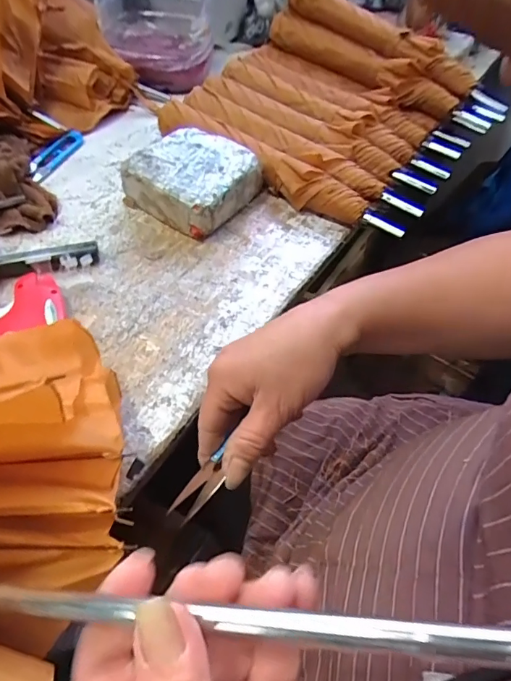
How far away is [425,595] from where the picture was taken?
0.19 m

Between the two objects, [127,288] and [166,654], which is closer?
[166,654]

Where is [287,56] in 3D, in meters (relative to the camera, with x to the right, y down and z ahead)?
(0.048, -0.421, 0.674)

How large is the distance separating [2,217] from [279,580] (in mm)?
490

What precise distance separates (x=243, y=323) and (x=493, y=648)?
0.34 meters

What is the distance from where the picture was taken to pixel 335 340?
0.927 ft

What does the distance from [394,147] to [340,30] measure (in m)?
0.21

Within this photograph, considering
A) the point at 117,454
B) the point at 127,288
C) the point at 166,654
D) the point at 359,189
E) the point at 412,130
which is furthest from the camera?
the point at 412,130

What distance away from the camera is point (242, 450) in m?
0.28

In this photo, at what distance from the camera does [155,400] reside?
388 millimetres

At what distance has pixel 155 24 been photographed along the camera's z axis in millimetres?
710

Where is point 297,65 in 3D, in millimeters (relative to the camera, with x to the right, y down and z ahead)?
(62, -403, 668)

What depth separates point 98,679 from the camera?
0.531 ft

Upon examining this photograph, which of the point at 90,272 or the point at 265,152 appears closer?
the point at 90,272

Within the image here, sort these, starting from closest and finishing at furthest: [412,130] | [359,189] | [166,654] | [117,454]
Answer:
[166,654] → [117,454] → [359,189] → [412,130]

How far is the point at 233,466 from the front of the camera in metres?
0.28

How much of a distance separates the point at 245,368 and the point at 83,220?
0.33m

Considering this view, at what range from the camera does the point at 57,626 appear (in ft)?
0.89

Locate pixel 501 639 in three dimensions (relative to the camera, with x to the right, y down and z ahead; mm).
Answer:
(66, 80, 121)

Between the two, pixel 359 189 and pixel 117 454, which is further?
pixel 359 189

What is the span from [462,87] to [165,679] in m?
0.72

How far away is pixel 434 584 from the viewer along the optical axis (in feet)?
0.64

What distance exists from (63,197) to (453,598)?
533 mm
